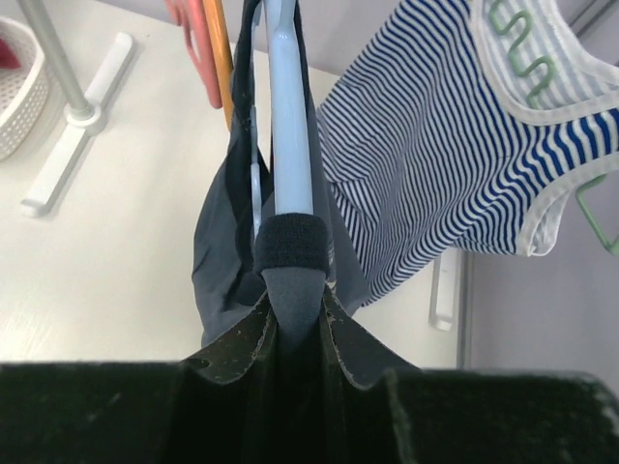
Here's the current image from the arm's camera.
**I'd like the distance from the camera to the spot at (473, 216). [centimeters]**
~38.0 cm.

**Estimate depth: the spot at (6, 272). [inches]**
~20.5 in.

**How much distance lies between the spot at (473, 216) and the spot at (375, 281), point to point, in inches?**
~8.2 in.

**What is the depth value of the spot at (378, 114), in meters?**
~0.537 m.

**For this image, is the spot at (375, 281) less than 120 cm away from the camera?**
Yes.

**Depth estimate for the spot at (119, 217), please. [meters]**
~0.581 m.

